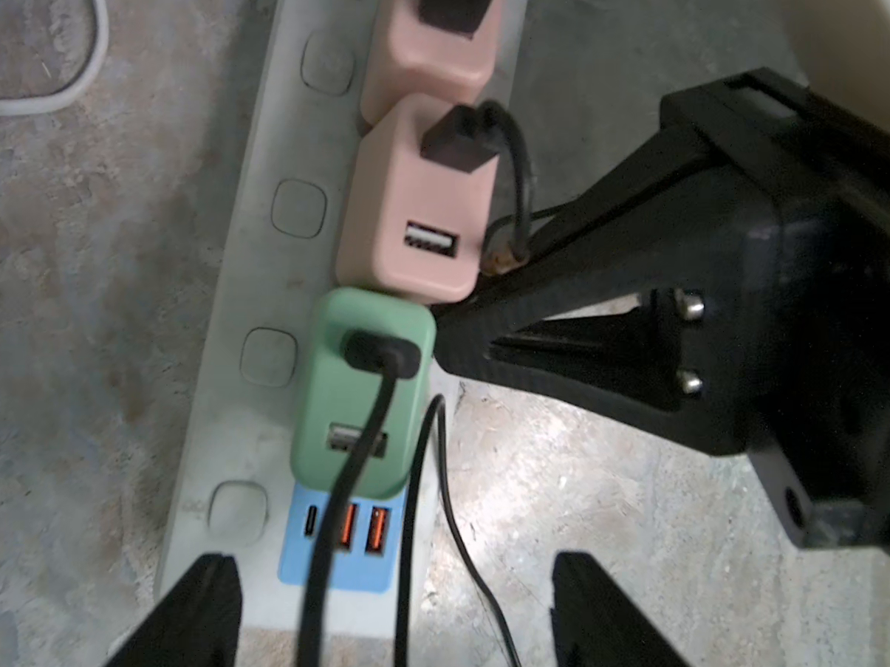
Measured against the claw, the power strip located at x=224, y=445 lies left.
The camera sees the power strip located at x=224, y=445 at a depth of 14.1 cm.
